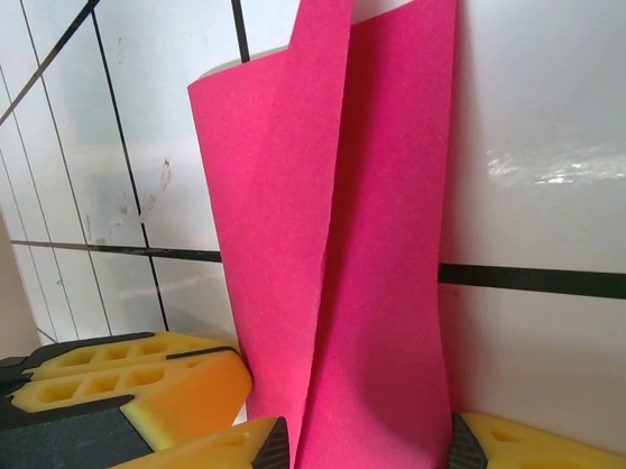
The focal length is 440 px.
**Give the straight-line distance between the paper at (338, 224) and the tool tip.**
0.046m

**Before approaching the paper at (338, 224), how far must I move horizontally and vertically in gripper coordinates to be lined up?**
left: 0.007m, up: 0.038m

